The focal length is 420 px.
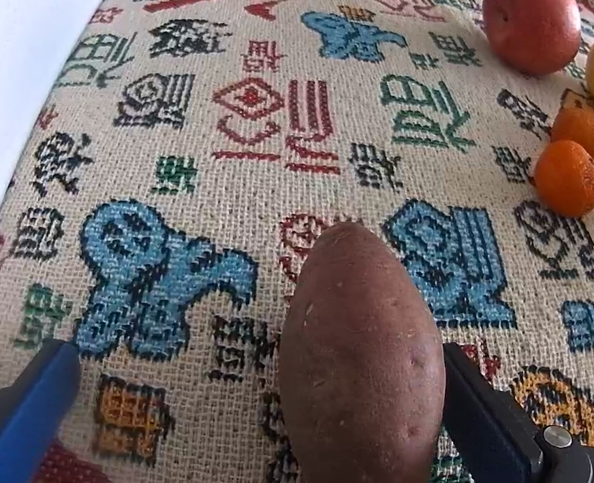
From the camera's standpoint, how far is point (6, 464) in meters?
0.06

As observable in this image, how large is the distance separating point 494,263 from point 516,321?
0.075ft

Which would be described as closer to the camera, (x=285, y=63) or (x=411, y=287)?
(x=411, y=287)

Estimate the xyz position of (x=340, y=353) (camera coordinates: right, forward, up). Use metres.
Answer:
(0.009, 0.081, -0.022)

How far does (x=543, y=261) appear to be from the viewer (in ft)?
0.47

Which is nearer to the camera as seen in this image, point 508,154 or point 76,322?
point 76,322

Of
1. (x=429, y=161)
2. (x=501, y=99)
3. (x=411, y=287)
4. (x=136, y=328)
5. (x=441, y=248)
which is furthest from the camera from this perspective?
(x=501, y=99)

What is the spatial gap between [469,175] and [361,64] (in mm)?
84

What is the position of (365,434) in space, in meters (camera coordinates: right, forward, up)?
(0.014, 0.073, -0.036)

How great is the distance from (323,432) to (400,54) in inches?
8.10

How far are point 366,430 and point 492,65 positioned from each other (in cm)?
22.9

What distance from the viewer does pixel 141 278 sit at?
125mm

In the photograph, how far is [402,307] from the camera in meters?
0.09

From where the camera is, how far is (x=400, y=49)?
218 mm

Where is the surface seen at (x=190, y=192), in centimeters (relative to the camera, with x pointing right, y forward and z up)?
(-3.8, 14.6, 1.7)

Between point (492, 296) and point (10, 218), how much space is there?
6.98 inches

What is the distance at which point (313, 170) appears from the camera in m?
0.16

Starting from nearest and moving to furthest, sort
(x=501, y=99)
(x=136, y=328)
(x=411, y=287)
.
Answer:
(x=411, y=287) → (x=136, y=328) → (x=501, y=99)

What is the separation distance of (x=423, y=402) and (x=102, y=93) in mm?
186

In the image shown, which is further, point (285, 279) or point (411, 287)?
point (285, 279)

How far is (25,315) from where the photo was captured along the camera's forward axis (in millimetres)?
113

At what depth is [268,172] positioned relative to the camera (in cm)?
15.4

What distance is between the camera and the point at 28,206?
0.449ft
